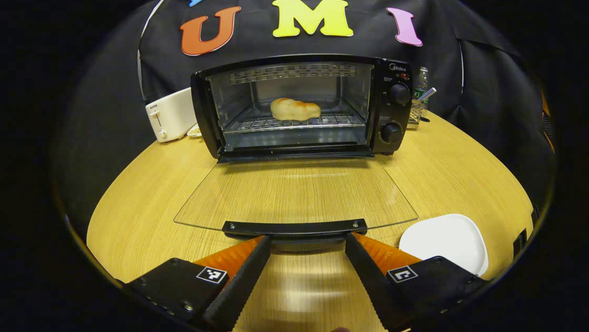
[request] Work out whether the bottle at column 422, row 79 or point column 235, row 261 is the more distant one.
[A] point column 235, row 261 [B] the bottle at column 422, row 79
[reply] [B]
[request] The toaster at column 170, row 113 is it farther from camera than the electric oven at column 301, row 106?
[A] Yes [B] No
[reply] [A]
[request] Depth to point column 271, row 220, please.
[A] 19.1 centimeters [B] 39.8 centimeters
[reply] [A]
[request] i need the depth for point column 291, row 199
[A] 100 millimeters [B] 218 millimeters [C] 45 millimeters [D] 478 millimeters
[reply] [B]
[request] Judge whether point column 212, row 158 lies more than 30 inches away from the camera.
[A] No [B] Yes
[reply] [A]
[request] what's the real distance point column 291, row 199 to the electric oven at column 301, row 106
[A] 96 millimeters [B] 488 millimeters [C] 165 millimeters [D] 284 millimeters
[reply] [C]
